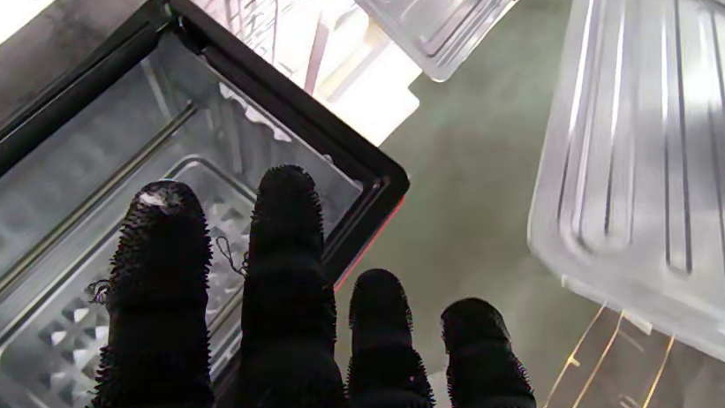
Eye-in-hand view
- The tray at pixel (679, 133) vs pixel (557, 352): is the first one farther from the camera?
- Nope
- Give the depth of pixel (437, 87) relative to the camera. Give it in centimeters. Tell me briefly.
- Estimated at 84.8 cm.
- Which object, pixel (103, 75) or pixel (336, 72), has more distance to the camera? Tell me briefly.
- Pixel (336, 72) sits farther back.
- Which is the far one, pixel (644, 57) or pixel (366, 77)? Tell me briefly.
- Pixel (366, 77) is further away.
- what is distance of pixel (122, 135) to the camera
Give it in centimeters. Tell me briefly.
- Roughly 35.3 cm from the viewpoint.
